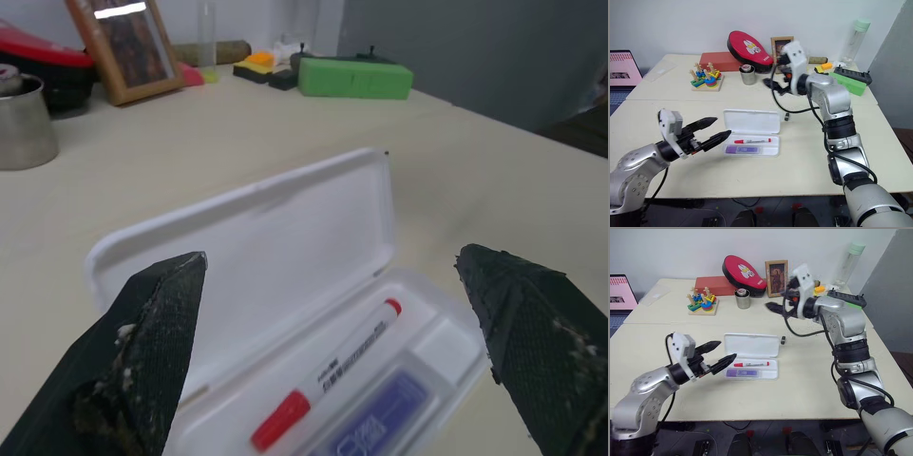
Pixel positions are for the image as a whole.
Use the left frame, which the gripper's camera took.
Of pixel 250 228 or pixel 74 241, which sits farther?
pixel 74 241

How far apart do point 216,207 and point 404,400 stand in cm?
13.9

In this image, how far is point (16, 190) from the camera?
0.339m

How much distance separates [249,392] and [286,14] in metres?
0.857

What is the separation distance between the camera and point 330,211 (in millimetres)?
239

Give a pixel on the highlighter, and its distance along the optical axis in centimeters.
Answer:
(372, 418), 19.3 centimeters

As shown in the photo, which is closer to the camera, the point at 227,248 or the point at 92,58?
the point at 227,248

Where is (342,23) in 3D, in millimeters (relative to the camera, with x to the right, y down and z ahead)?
(103, -576, 1046)

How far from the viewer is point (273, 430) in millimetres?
185

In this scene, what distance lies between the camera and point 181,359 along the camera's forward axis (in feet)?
0.266

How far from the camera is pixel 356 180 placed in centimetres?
25.2

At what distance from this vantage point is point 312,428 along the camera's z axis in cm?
19.5

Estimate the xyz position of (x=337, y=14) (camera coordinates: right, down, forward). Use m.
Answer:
(0.088, -0.588, 1.022)

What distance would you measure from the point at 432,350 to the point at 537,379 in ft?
0.597

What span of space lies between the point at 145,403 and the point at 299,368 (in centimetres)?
16.7

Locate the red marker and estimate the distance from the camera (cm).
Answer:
(328, 374), 21.4 cm

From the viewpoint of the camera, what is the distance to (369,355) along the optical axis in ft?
0.761

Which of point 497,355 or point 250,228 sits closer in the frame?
point 497,355

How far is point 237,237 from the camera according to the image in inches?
7.66
